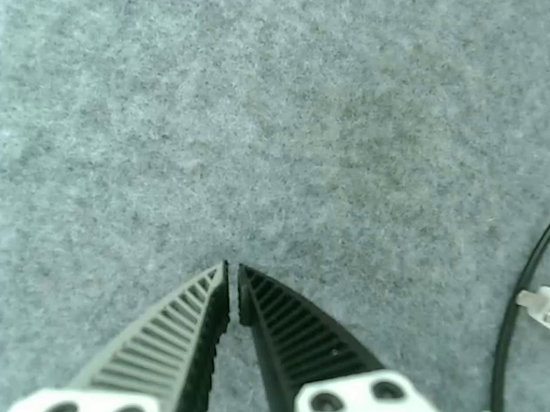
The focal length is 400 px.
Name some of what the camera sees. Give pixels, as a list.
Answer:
- thin black cord (503,344)

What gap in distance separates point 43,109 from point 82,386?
0.345 ft

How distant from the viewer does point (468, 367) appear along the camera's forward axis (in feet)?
0.54

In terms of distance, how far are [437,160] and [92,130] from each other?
139mm

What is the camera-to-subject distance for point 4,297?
0.431 ft

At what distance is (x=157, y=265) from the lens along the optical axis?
0.466ft

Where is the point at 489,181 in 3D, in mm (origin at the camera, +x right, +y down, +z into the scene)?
(95, -11, 177)

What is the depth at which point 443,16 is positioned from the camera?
182mm

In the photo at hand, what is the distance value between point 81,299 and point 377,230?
11.4 centimetres

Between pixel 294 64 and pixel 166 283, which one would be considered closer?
pixel 166 283

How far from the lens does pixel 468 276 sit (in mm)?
169

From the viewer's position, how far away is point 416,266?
0.16 meters

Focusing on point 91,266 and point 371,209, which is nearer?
point 91,266

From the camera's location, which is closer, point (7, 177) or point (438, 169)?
point (7, 177)

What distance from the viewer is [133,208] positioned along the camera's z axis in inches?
5.62

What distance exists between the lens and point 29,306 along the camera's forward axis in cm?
13.2

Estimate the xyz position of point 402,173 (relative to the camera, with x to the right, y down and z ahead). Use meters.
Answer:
(0.054, -0.014, 0.168)

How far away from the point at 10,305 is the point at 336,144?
0.431ft
